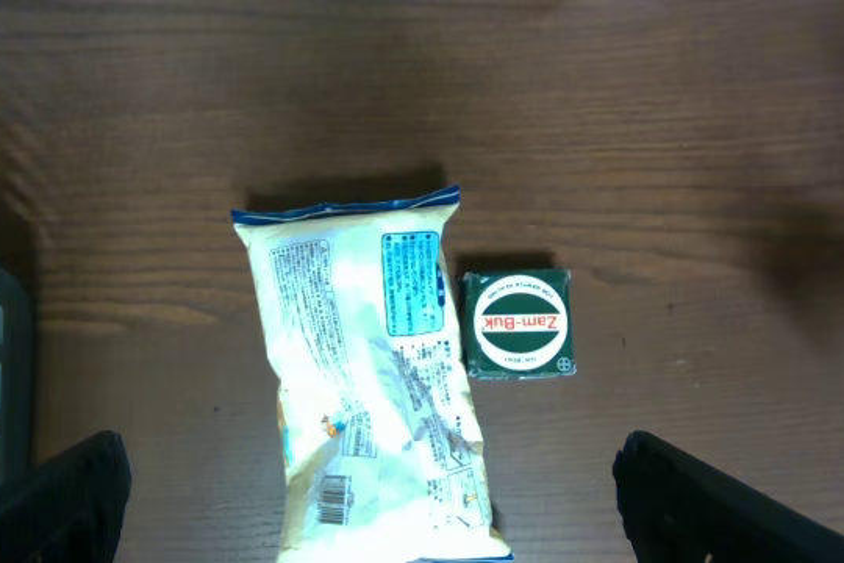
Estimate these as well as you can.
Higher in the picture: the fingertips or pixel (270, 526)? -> In the picture, the fingertips appear higher than pixel (270, 526).
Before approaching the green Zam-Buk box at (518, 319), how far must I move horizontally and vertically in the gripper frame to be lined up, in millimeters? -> The gripper should go 88 millimeters to the right and 79 millimeters down.
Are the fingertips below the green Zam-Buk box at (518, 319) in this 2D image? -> Yes.
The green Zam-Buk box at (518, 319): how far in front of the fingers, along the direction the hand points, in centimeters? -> Close to 18.7 centimeters.
